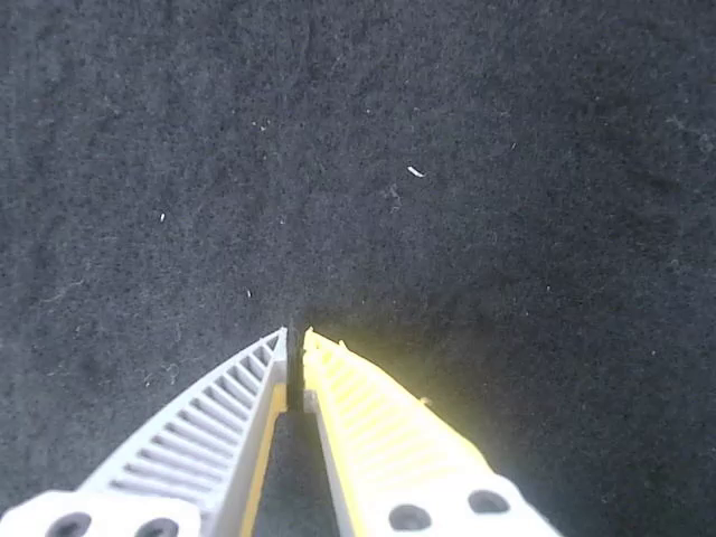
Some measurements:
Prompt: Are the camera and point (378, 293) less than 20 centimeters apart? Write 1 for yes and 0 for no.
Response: 1

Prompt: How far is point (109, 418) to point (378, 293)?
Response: 7.8 centimeters.

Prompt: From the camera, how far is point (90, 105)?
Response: 13.9 centimeters.

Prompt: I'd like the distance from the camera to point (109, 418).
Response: 13.4 centimeters.

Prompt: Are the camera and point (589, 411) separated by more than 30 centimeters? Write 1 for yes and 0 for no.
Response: 0

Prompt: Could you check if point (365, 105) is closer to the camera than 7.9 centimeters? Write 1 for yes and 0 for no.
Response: 0

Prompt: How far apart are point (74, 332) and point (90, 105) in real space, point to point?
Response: 6.1 centimeters.

